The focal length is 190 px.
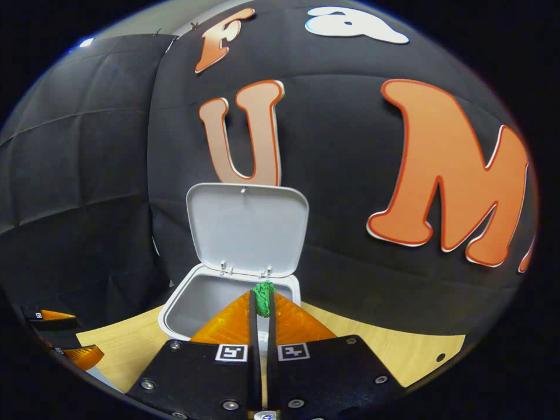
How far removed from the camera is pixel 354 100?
23.6cm

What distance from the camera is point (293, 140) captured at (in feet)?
1.061

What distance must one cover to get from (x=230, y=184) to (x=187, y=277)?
20.3 cm

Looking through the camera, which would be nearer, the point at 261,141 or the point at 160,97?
the point at 261,141

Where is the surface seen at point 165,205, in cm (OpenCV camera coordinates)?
(-44.9, -2.2, 64.0)

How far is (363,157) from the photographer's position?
276 mm

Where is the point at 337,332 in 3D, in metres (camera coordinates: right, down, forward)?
(0.198, 0.428, 0.452)

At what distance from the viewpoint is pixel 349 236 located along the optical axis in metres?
0.351

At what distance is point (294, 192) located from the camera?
25.5 cm

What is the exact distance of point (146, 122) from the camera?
1.773ft

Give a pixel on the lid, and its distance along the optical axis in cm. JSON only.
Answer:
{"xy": [247, 230], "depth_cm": 29.1}

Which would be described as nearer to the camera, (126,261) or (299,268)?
(299,268)

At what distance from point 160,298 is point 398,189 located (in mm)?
1130

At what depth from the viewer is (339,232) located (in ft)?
1.177

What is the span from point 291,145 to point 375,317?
54.2 cm

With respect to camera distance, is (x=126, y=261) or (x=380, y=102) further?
(x=126, y=261)

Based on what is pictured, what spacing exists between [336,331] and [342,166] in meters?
0.538

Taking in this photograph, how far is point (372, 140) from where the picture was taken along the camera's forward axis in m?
0.255
